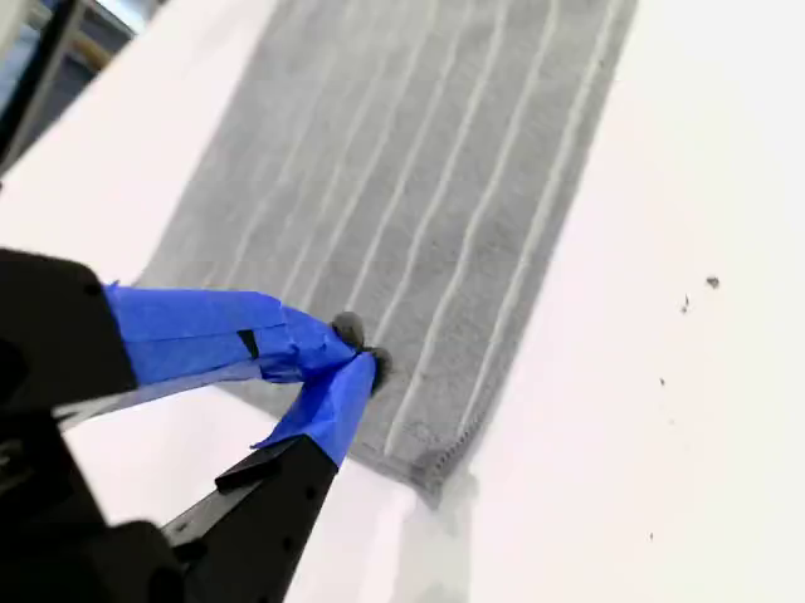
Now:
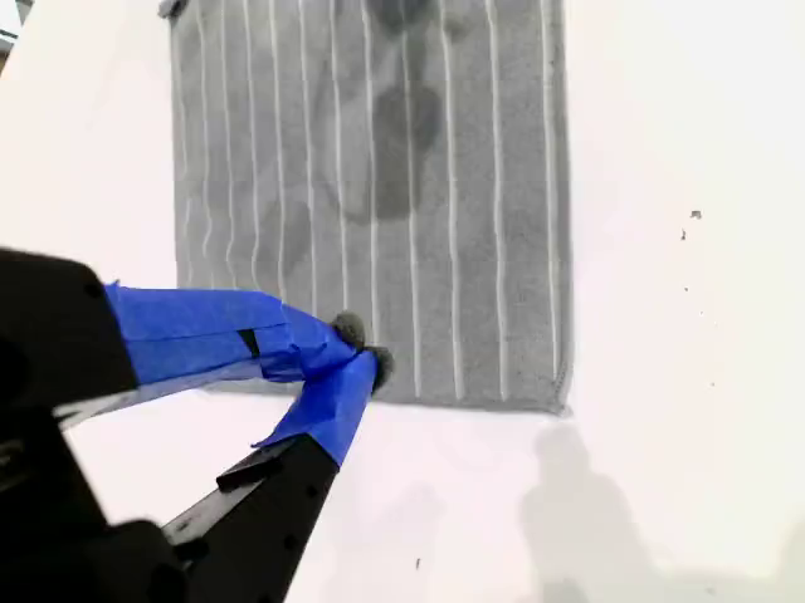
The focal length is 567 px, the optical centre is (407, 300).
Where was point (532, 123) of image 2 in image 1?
[553, 127]
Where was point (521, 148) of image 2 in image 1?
[530, 152]
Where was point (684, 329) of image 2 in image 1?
[642, 422]
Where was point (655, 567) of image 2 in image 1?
out of view
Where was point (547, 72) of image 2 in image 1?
[592, 71]
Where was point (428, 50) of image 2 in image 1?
[478, 38]
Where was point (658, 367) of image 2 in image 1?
[588, 463]
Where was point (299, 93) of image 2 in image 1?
[344, 64]
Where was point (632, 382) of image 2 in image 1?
[547, 472]
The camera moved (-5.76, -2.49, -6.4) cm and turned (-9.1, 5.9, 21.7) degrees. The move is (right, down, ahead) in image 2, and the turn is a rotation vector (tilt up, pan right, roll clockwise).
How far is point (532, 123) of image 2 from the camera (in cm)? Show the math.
Match in image 1: (553, 127)
Lens distortion: small
Without the rotation = (553, 127) rotated by (9.1, -5.9, -21.7) degrees = (406, -6)
Disparity in y = -6 - 123 = -129 px
Pixels from centre = -6 - 300 = -306 px
Depth = (focal length × move down - pixels from centre × move ahead) / disparity = (567 × (-2.49) - (-306) × (-6.4)) / (-129) = (-1411.83 - 1958.4) / (-129) = -3370.23 / (-129) = 26.1 cm
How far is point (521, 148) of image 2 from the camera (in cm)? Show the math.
Match in image 1: (530, 152)
Lens distortion: small
Without the rotation = (530, 152) rotated by (9.1, -5.9, -21.7) degrees = (393, 29)
Disparity in x = 393 - 521 = -128 px
Pixels from centre = 393 - 407 = -14 px
Depth = (focal length × move right - pixels from centre × move ahead) / disparity = (567 × (-5.76) - (-14) × (-6.4)) / (-128) = (-3265.92 - 89.6) / (-128) = -3355.52 / (-128) = 26.2 cm
